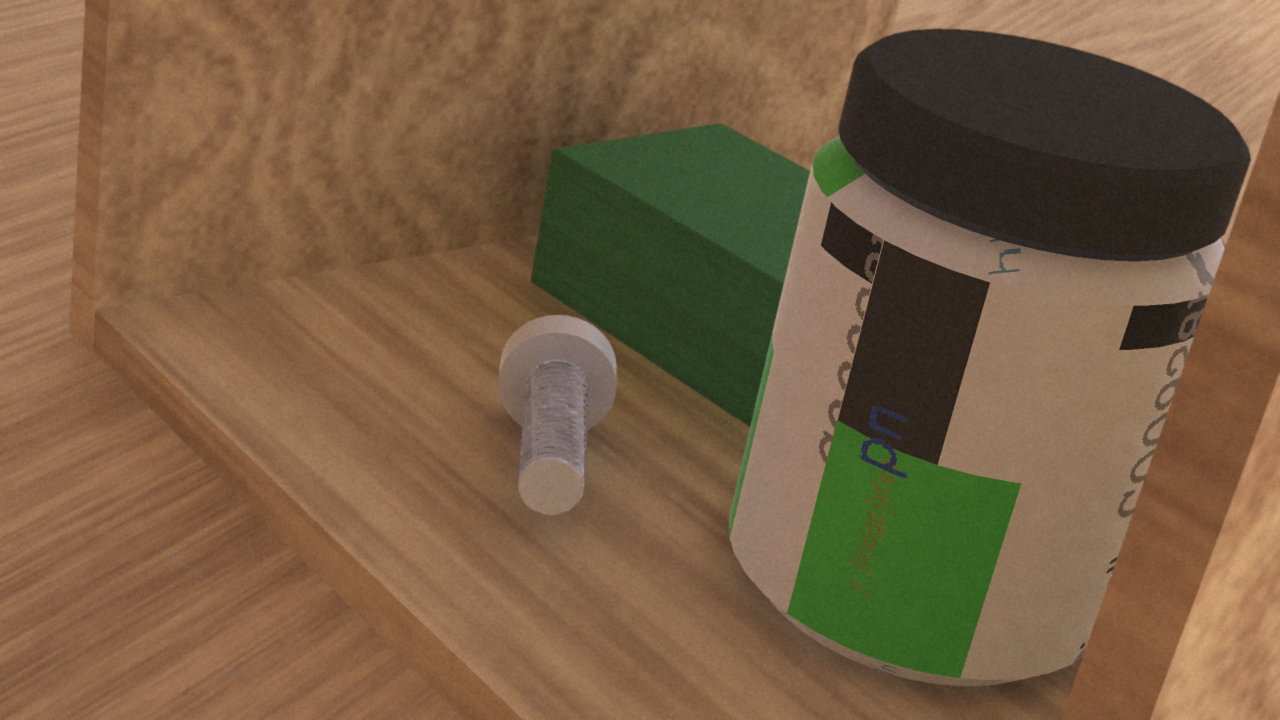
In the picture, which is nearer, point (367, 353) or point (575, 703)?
point (575, 703)

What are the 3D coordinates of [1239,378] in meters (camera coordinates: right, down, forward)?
(0.059, 0.002, 0.188)

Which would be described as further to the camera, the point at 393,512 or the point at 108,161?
the point at 108,161

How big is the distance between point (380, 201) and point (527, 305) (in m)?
0.04

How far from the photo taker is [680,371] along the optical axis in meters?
0.40

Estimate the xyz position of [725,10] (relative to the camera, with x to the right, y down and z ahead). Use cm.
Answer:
(2.1, -8.5, 46.5)

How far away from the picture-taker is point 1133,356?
0.29 m

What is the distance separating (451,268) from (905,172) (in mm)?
167

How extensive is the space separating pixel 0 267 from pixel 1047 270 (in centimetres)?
24.0

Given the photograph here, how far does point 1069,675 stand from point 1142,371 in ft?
0.21

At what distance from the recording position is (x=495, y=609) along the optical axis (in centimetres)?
32.0

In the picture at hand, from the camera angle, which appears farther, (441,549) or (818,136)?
(818,136)

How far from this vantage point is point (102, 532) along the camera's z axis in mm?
336

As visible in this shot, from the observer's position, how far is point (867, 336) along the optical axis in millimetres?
298

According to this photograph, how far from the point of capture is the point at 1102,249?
0.28 metres

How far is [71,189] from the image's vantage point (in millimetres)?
459

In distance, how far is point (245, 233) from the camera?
40.3 centimetres
